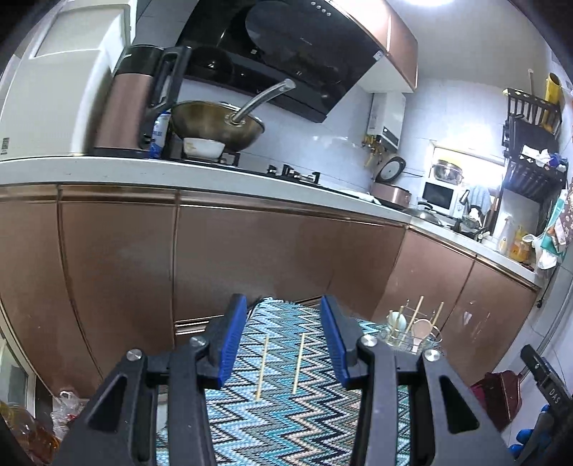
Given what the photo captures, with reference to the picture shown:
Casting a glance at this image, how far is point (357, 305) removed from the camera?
106.3 centimetres

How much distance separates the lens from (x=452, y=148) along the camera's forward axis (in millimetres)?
1252

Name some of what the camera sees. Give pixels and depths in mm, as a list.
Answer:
- zigzag cloth [279, 423]: 268 mm
- wok [218, 125]: 525 mm

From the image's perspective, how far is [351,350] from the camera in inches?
2.99

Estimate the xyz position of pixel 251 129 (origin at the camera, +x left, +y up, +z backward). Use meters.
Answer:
(0.096, 0.338, -0.598)

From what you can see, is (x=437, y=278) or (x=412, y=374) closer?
(x=412, y=374)

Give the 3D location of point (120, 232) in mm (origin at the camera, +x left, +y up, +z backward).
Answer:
(311, 17, -335)

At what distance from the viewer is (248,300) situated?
60.1 centimetres

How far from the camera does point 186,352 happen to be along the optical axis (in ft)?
0.24

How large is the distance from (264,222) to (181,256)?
0.21 m

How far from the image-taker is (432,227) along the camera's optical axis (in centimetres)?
98.7

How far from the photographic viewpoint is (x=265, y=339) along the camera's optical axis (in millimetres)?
462

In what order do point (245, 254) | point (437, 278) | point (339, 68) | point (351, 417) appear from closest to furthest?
point (351, 417) → point (245, 254) → point (339, 68) → point (437, 278)

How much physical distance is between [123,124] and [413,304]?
1.43 m

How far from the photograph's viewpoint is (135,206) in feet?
1.11

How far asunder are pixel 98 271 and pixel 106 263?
29 millimetres

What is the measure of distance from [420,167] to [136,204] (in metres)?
1.89

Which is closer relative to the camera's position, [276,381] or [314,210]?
[276,381]
